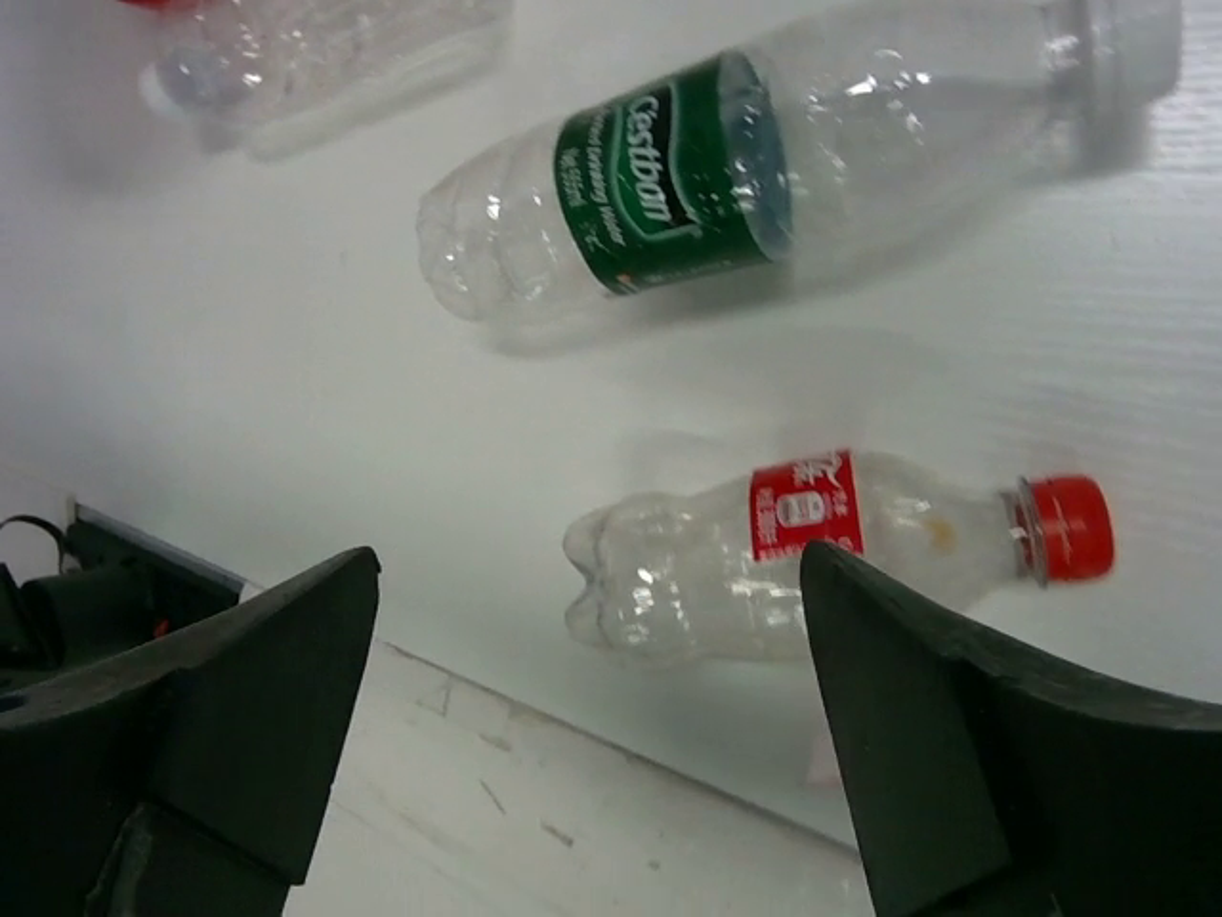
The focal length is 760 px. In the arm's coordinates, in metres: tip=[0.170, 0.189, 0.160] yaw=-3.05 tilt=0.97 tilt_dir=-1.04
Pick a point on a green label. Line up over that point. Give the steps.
Green label: pixel (652, 205)
Where the gripper would land: (752, 520)
Error right in the picture ~ -0.025 m
Error up in the picture ~ 0.093 m
Picture right, in the arm's axes = (cos(yaw), sin(yaw)) = (cos(-3.05), sin(-3.05)) = (-0.996, -0.091)
Picture up, in the arm's axes = (-sin(yaw), cos(yaw)) = (0.091, -0.996)
Move = error right * picture right + error up * picture up = -0.025 * (-0.996, -0.091) + 0.093 * (0.091, -0.996) = (0.033, -0.090) m
New position = tip + move = (0.170, 0.189) + (0.033, -0.090) = (0.203, 0.099) m
Distance to move = sqrt(0.033**2 + (-0.090)**2) = 0.096 m
Lined up before moving (within 0.02 m)? 0.096 >= 0.02, so no
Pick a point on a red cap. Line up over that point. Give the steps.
Red cap: pixel (1072, 507)
Where the gripper would land: (752, 520)
Error right in the picture ~ 0.081 m
Error up in the picture ~ 0.005 m
Picture right, in the arm's axes = (cos(yaw), sin(yaw)) = (cos(-3.05), sin(-3.05)) = (-0.996, -0.091)
Picture up, in the arm's axes = (-sin(yaw), cos(yaw)) = (0.091, -0.996)
Move = error right * picture right + error up * picture up = 0.081 * (-0.996, -0.091) + 0.005 * (0.091, -0.996) = (-0.080, -0.012) m
New position = tip + move = (0.170, 0.189) + (-0.080, -0.012) = (0.090, 0.177) m
Distance to move = sqrt((-0.080)**2 + (-0.012)**2) = 0.081 m
Lined up before moving (within 0.02 m)? 0.081 >= 0.02, so no
